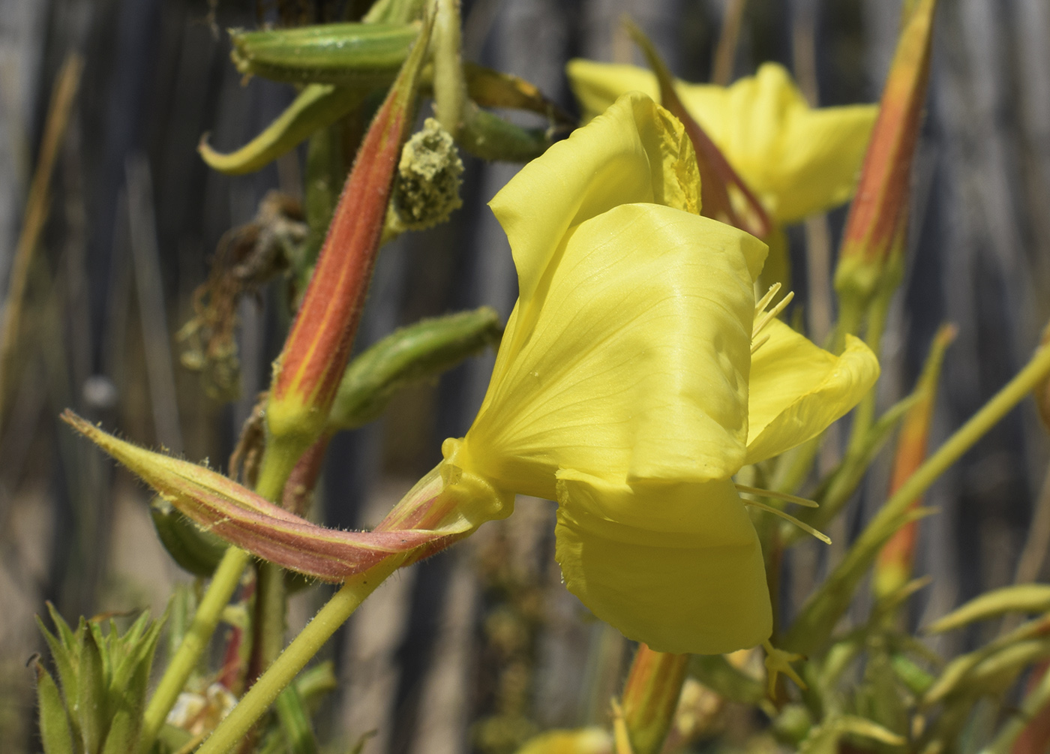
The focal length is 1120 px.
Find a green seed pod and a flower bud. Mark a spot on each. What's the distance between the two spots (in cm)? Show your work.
Green seed pod: at (325, 52), depth ≈ 14.3 cm
Flower bud: at (336, 288), depth ≈ 13.5 cm
Gap in the image plane ≈ 3.1 cm
Depth gap = 14.3 − 13.5 = 0.8 cm
Total distance = √(gap in the image plane² + depth gap²) = √(3.1² + 0.8²) = 3.2 cm
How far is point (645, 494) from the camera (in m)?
0.111
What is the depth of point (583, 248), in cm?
12.4
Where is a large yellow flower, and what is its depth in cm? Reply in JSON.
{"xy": [645, 383], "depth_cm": 11.4}
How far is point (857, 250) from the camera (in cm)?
18.4
